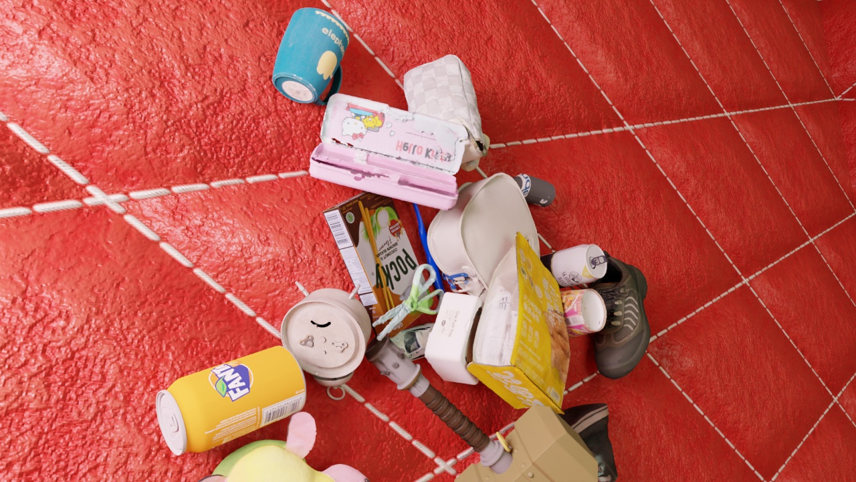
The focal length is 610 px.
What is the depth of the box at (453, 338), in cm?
86.5
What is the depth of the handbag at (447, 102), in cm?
94.9
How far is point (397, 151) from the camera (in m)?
0.804
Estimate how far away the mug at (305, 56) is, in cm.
83.4
